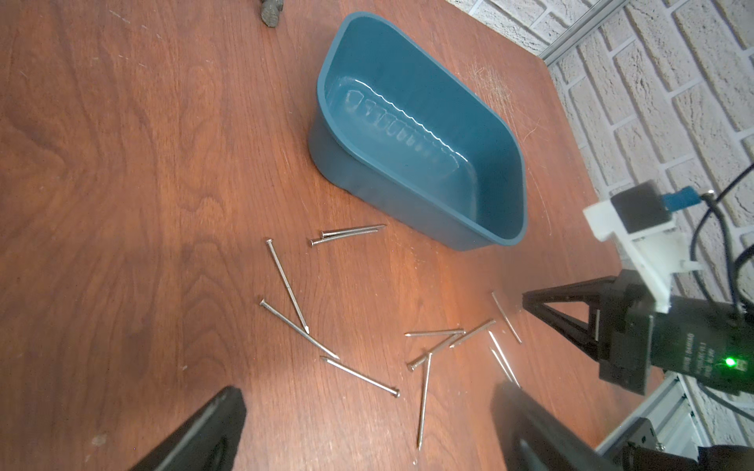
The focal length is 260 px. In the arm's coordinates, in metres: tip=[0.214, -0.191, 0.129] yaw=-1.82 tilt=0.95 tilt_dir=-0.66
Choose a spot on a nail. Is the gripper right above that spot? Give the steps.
Nail: at (268, 241)
Spot straight below the gripper: (291, 369)
Error right in the picture: about -0.029 m
Error up in the picture: about 0.088 m
Picture right, in the arm's axes = (cos(yaw), sin(yaw)) = (cos(-1.82), sin(-1.82)) = (-0.247, -0.969)
Picture up, in the arm's axes = (-sin(yaw), cos(yaw)) = (0.969, -0.247)
Move = error right * picture right + error up * picture up = -0.029 * (-0.247, -0.969) + 0.088 * (0.969, -0.247) = (0.092, 0.006) m
Goal = tip + move = (0.214, -0.191) + (0.092, 0.006) = (0.306, -0.185) m
Distance to move = sqrt(0.092^2 + 0.006^2) = 0.092 m
Lined up (within 0.02 m)? 0.092 >= 0.02, so no
